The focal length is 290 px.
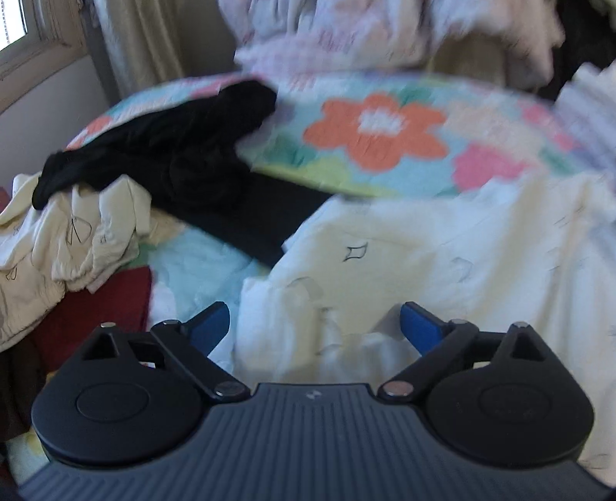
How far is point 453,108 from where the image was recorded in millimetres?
345

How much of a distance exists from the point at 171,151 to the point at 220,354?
0.21m

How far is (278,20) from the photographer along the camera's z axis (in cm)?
51.6

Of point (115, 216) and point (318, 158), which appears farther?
point (318, 158)

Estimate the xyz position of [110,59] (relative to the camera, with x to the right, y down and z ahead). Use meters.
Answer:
(-0.618, -0.553, 0.585)

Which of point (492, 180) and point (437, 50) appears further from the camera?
point (437, 50)

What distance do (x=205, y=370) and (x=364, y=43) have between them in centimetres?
50.8

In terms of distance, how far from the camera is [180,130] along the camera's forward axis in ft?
0.88

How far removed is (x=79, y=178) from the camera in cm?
19.1

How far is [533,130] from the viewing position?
0.32 meters

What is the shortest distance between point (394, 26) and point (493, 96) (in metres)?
0.21

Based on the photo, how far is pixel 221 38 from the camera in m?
0.81

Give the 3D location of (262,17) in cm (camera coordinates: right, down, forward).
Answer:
(-11.8, -52.9, 53.1)

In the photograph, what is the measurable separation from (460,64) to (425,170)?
59.4 cm

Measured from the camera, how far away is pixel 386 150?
283 millimetres

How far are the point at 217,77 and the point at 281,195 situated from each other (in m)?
0.41

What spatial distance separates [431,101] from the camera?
1.174 feet

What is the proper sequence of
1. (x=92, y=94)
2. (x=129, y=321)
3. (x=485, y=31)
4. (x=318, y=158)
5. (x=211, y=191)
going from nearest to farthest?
(x=129, y=321)
(x=211, y=191)
(x=318, y=158)
(x=485, y=31)
(x=92, y=94)

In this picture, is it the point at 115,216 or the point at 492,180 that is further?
the point at 492,180

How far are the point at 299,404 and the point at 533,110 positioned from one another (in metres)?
0.59

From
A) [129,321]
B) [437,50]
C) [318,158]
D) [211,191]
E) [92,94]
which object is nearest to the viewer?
[129,321]

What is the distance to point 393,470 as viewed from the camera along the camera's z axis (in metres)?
0.04

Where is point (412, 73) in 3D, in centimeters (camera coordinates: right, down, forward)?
(18.2, -30.1, 43.7)
